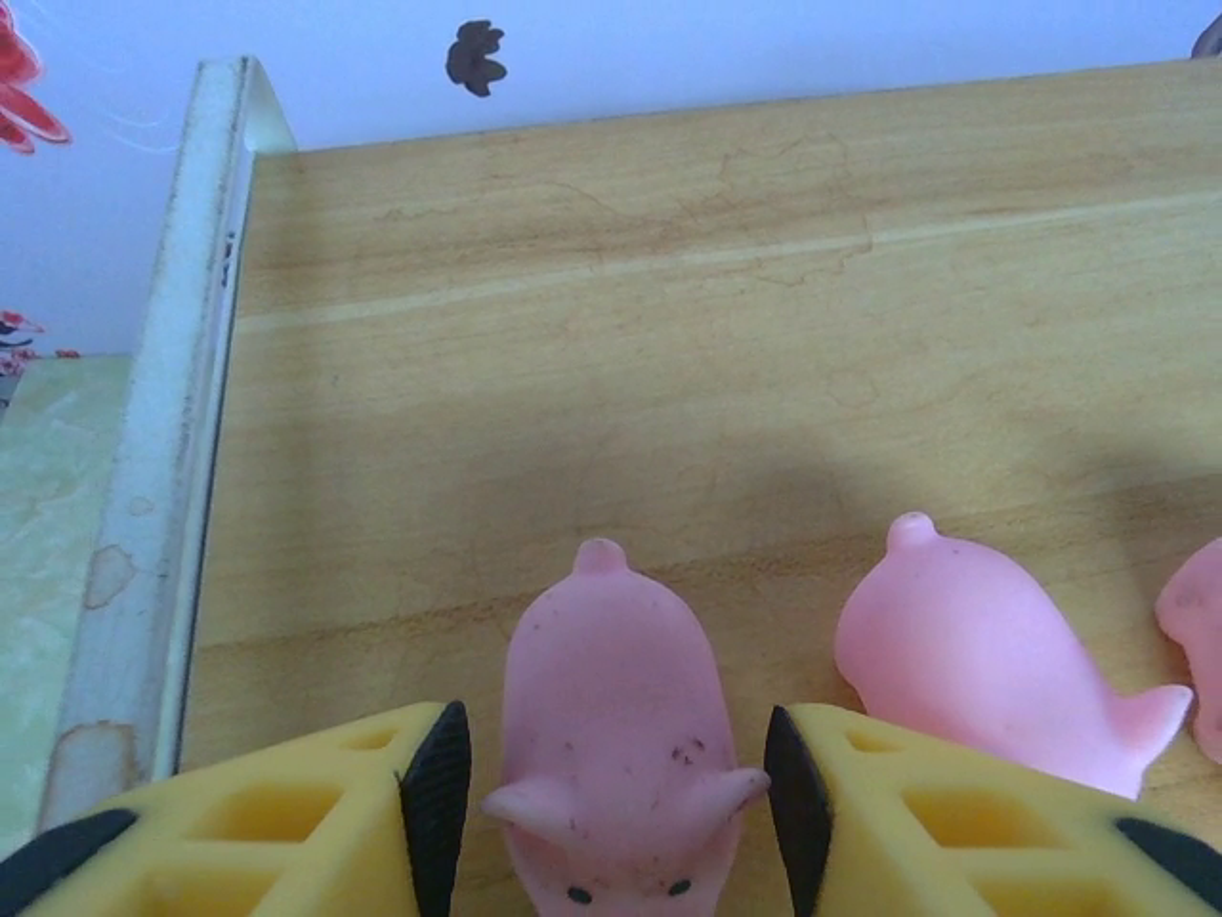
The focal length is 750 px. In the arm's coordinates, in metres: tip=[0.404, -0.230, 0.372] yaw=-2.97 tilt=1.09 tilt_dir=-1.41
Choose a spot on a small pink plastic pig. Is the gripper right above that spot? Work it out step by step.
Small pink plastic pig: pixel (621, 797)
Going straight down, the gripper lands at: (619, 692)
Error right in the picture ≈ 0.001 m
Error up in the picture ≈ -0.012 m
Picture right, in the arm's axes = (cos(yaw), sin(yaw)) = (cos(-2.97), sin(-2.97)) = (-0.985, -0.171)
Picture up, in the arm's axes = (-sin(yaw), cos(yaw)) = (0.171, -0.985)
Move = error right × picture right + error up × picture up = 0.001 × (-0.985, -0.171) + (-0.012) × (0.171, -0.985) = (-0.003, 0.012) m
Target = tip + move = (0.404, -0.230) + (-0.003, 0.012) = (0.401, -0.218) m
Length of the move = √((-0.003)² + 0.012²) = 0.012 m
Lined up (within 0.02 m)? 0.012 < 0.02, so yes
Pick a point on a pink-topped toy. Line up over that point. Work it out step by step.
Pink-topped toy: pixel (1190, 600)
Going straight down, the gripper lands at: (619, 692)
Error right in the picture ≈ 0.086 m
Error up in the picture ≈ 0.019 m
Picture right, in the arm's axes = (cos(yaw), sin(yaw)) = (cos(-2.97), sin(-2.97)) = (-0.985, -0.171)
Picture up, in the arm's axes = (-sin(yaw), cos(yaw)) = (0.171, -0.985)
Move = error right × picture right + error up × picture up = 0.086 × (-0.985, -0.171) + 0.019 × (0.171, -0.985) = (-0.081, -0.033) m
Target = tip + move = (0.404, -0.230) + (-0.081, -0.033) = (0.323, -0.263) m
Length of the move = √((-0.081)² + (-0.033)²) = 0.087 m
Lined up to begin with (within 0.02 m)? 0.087 ≥ 0.02, so no
